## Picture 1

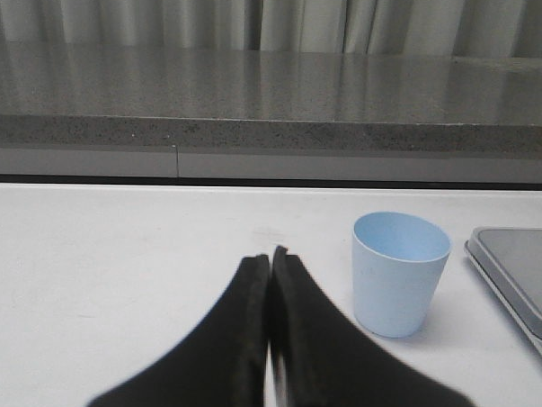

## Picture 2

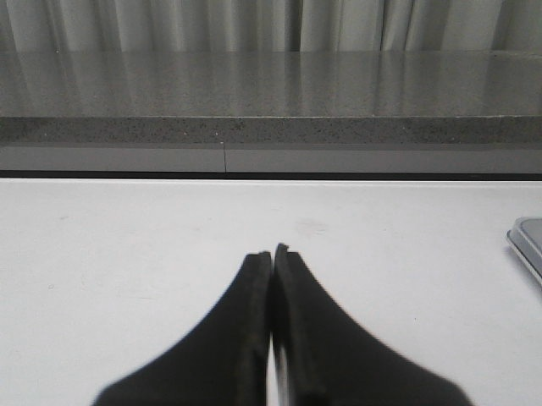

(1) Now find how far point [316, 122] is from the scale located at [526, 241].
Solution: Approximately 27.9 cm.
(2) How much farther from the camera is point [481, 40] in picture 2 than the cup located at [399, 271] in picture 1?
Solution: 79.1 cm.
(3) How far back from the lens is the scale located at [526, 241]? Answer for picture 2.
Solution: Approximately 39.2 cm.
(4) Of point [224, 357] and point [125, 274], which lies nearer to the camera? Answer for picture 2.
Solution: Point [224, 357].
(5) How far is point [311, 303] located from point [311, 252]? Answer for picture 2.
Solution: Approximately 35.4 cm.
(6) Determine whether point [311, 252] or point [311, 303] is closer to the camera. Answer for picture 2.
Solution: Point [311, 303].
